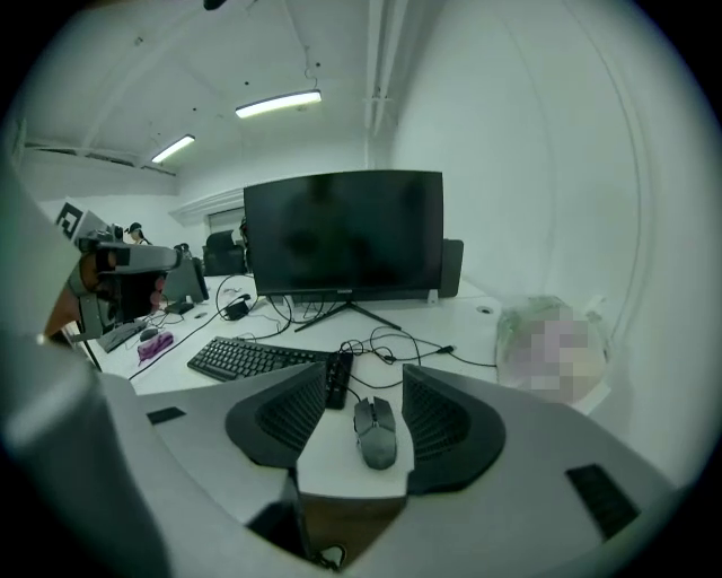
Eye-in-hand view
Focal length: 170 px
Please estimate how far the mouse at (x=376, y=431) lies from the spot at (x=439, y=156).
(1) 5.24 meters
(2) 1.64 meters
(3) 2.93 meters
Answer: (2)
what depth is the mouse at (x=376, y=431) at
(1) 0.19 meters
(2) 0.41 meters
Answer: (1)
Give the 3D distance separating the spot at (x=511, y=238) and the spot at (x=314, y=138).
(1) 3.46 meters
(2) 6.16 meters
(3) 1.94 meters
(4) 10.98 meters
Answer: (1)
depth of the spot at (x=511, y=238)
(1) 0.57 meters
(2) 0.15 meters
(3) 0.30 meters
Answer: (1)
